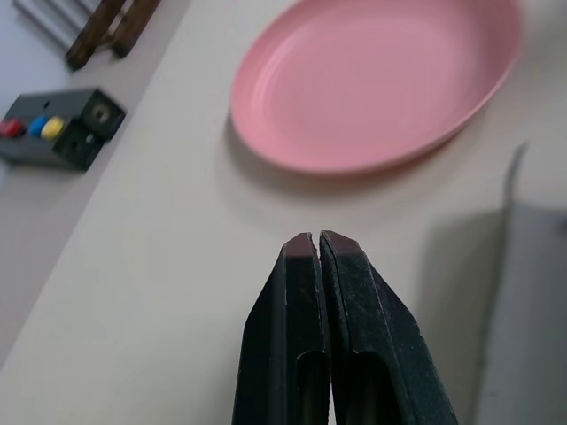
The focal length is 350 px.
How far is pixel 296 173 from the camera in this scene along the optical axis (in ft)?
0.78

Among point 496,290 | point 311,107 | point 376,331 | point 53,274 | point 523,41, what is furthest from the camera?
point 53,274

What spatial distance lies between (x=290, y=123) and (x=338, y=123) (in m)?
0.04

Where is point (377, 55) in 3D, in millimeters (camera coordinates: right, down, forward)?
(69, -119, 257)

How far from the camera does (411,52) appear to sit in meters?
0.24

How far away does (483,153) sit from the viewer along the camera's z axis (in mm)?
187

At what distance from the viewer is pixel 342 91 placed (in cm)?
25.5

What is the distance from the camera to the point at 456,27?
0.24 meters

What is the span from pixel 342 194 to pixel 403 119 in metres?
0.06

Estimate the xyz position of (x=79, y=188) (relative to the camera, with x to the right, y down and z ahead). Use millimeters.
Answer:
(-221, -29, 369)

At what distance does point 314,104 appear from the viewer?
26.1 cm

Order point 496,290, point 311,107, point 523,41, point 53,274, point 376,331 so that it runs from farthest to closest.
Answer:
point 53,274
point 311,107
point 523,41
point 496,290
point 376,331

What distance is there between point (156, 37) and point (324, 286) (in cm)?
49.9

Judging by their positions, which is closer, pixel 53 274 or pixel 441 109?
pixel 441 109

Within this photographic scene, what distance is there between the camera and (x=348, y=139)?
0.23m

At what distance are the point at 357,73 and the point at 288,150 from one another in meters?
0.08

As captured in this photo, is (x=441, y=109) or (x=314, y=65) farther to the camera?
(x=314, y=65)

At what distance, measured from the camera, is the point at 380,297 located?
0.07 metres

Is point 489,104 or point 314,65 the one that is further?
point 314,65

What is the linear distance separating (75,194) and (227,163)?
20.1 centimetres

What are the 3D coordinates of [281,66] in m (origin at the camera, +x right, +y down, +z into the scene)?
(-0.004, -0.129, 0.301)

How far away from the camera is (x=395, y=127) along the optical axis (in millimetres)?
219

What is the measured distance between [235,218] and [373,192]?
0.10 metres
